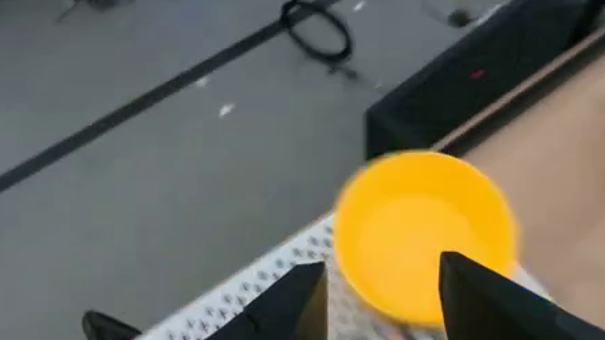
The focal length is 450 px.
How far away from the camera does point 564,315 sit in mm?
67

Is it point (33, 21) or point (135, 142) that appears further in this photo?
point (33, 21)

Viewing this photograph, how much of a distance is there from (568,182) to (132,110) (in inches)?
62.77

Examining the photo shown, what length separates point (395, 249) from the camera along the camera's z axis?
1.099 ft

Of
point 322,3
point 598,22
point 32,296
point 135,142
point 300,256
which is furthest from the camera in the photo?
point 322,3

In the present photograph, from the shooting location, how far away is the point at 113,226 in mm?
1483

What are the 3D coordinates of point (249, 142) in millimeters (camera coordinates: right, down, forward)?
(-184, -96, 1610)

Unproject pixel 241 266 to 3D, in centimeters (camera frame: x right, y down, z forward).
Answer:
(-18.3, 29.3, 136.1)

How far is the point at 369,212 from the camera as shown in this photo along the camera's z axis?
349 mm

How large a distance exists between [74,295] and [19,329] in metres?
0.166

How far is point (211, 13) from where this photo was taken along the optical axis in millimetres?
1988

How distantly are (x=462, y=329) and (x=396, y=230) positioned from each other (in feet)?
0.853

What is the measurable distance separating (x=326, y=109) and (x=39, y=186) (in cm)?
103.5

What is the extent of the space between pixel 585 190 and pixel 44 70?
2018 millimetres

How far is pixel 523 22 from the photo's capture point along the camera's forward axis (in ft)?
3.301

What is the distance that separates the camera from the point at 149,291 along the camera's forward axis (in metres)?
1.350

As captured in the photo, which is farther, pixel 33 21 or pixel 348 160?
pixel 33 21

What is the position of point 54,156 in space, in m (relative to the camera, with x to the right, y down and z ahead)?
(-0.891, -0.047, 1.676)

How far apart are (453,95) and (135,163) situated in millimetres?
1140

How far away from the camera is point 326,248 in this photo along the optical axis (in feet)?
1.144

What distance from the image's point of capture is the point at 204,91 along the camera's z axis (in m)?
1.757

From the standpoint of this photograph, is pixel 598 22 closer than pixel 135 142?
Yes

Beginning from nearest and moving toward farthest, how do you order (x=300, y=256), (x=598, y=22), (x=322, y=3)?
(x=300, y=256)
(x=598, y=22)
(x=322, y=3)
